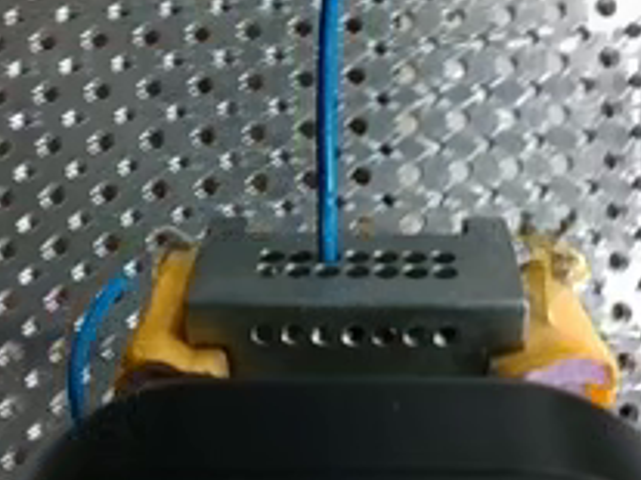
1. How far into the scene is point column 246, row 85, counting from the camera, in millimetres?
369
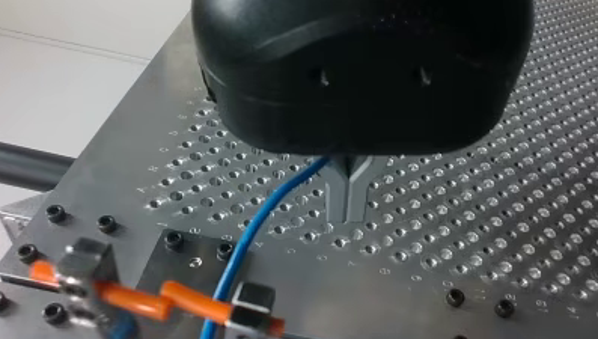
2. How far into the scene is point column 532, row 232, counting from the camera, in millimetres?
326
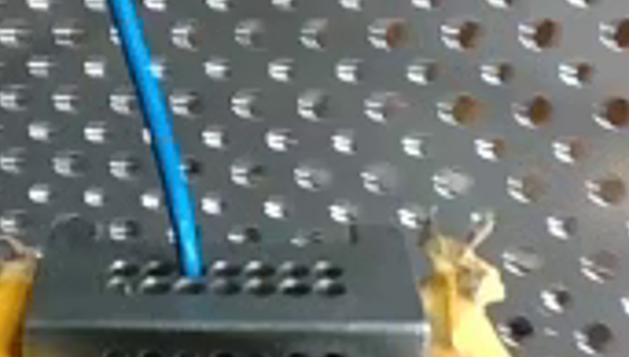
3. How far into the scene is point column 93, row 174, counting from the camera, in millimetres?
339
